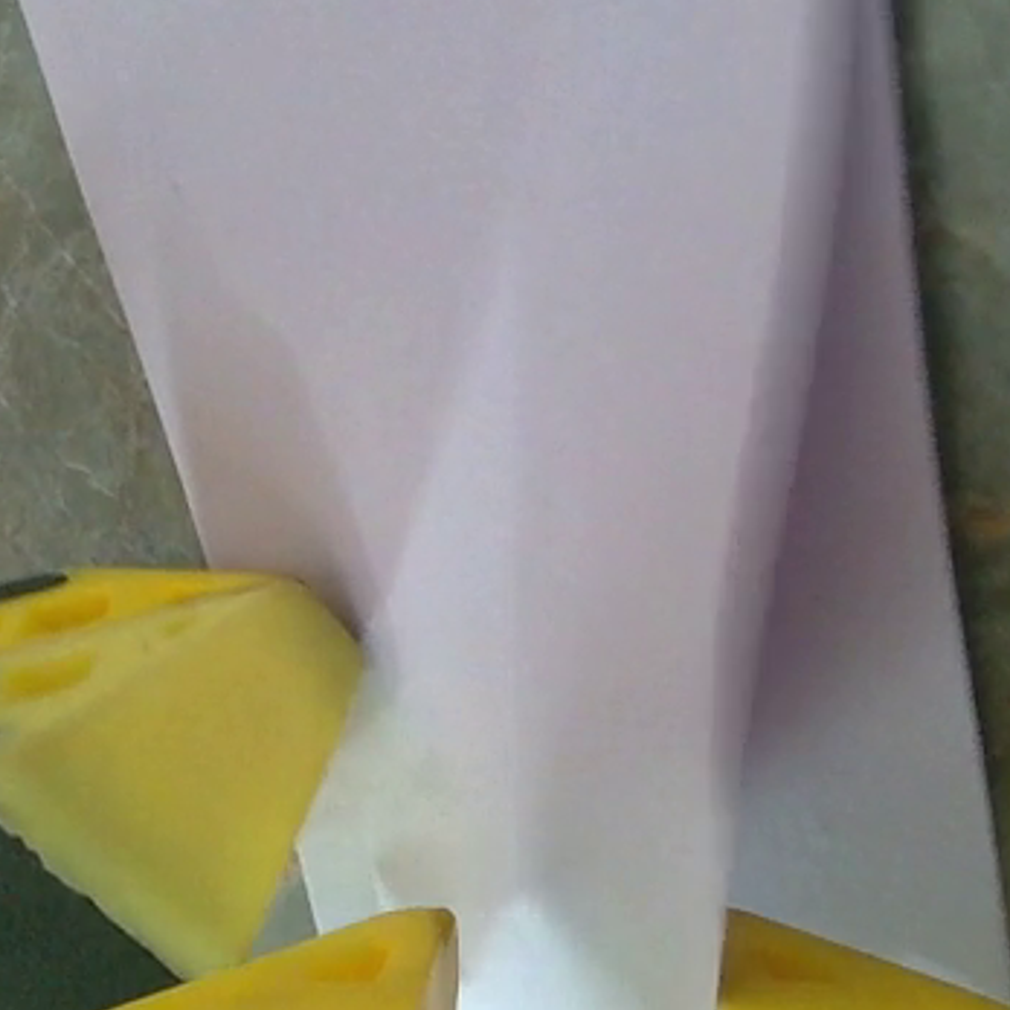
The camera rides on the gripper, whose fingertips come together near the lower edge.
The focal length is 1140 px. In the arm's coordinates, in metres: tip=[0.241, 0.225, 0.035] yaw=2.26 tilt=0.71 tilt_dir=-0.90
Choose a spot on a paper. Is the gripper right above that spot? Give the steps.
Paper: pixel (454, 140)
Spot straight below the gripper: (692, 853)
Offset right in the image ≈ -0.027 m
Offset up in the image ≈ 0.061 m
Image right, in the arm's axes = (cos(yaw), sin(yaw)) = (cos(2.26), sin(2.26)) = (-0.636, 0.772)
Image up, in the arm's axes = (-sin(yaw), cos(yaw)) = (-0.772, -0.636)
Move = offset right × image right + offset up × image up = -0.027 × (-0.636, 0.772) + 0.061 × (-0.772, -0.636) = (-0.030, -0.060) m
New position = tip + move = (0.241, 0.225) + (-0.030, -0.060) = (0.211, 0.165) m
Length of the move = √((-0.030)² + (-0.060)²) = 0.067 m
Lined up (within 0.02 m)? 0.067 ≥ 0.02, so no
